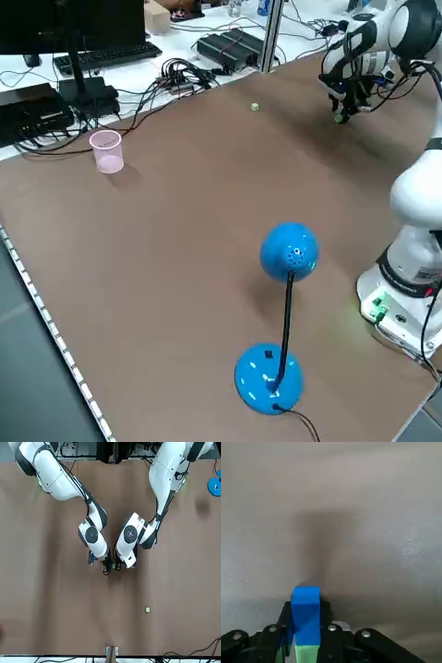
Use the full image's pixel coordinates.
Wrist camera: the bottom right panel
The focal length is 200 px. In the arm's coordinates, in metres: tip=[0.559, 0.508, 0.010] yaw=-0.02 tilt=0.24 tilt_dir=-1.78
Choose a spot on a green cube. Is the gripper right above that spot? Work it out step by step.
Green cube: pixel (305, 655)
Going straight down, the gripper lands at: (308, 610)
Gap right in the image ≈ -0.001 m
Gap up in the image ≈ -0.018 m
Image right, in the arm's axes = (cos(yaw), sin(yaw)) = (cos(-0.02), sin(-0.02)) = (1.000, -0.020)
Image up, in the arm's axes = (-sin(yaw), cos(yaw)) = (0.020, 1.000)
Move = gap right · image right + gap up · image up = -0.001 · (1.000, -0.020) + (-0.018) · (0.020, 1.000) = (-0.001, -0.018) m
New position = tip + move = (0.559, 0.508) + (-0.001, -0.018) = (0.558, 0.490) m
Length of the move = √((-0.001)² + (-0.018)²) = 0.018 m
Lined up (within 0.02 m)? 0.018 < 0.02, so yes
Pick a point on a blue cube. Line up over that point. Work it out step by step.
Blue cube: pixel (306, 602)
Going straight down, the gripper lands at: (308, 610)
Gap right in the image ≈ 0.001 m
Gap up in the image ≈ 0.022 m
Image right, in the arm's axes = (cos(yaw), sin(yaw)) = (cos(-0.02), sin(-0.02)) = (1.000, -0.020)
Image up, in the arm's axes = (-sin(yaw), cos(yaw)) = (0.020, 1.000)
Move = gap right · image right + gap up · image up = 0.001 · (1.000, -0.020) + 0.022 · (0.020, 1.000) = (0.001, 0.022) m
New position = tip + move = (0.559, 0.508) + (0.001, 0.022) = (0.560, 0.530) m
Length of the move = √(0.001² + 0.022²) = 0.022 m
Lined up before the move (within 0.02 m)? 0.022 ≥ 0.02, so no
